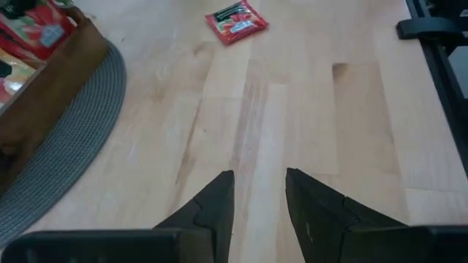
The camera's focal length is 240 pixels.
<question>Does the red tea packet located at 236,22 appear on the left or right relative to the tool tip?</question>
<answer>Left</answer>
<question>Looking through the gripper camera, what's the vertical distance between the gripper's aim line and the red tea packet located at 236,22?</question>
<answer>Up: 8.9 cm</answer>
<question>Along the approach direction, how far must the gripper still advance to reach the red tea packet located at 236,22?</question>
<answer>25.9 cm</answer>
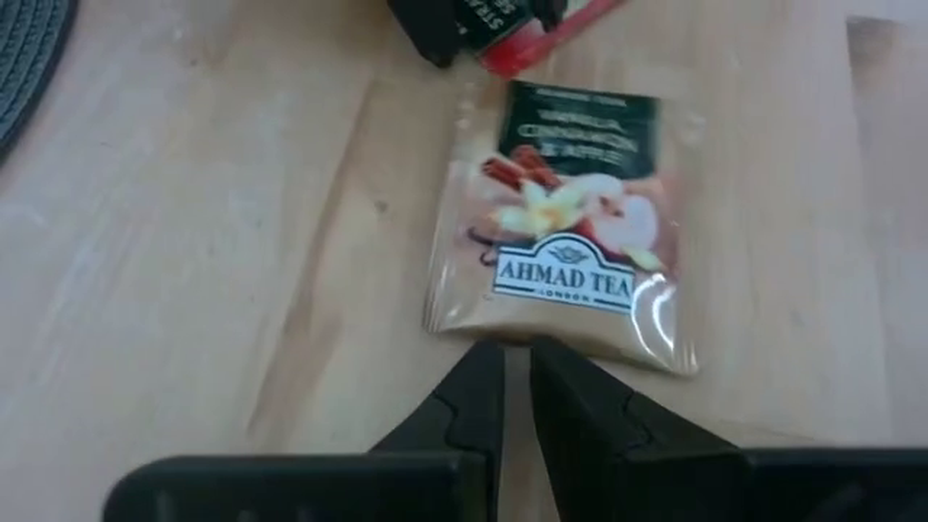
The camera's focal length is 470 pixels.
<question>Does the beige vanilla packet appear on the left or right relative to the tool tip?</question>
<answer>Right</answer>
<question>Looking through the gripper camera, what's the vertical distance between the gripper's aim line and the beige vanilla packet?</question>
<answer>Up: 2.0 cm</answer>
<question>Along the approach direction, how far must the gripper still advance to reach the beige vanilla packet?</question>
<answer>1.7 cm</answer>
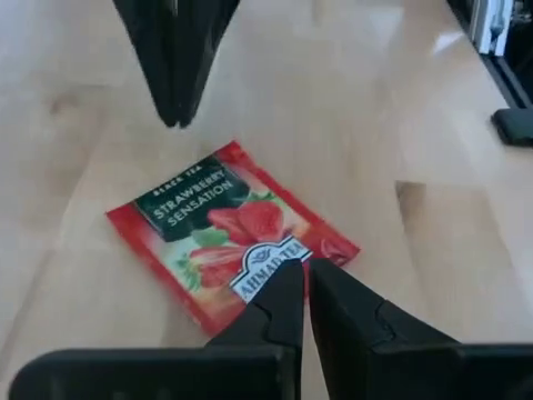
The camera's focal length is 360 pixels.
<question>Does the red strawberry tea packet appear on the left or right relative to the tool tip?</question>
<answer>Left</answer>
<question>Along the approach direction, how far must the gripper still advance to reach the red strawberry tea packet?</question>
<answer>3.3 cm</answer>
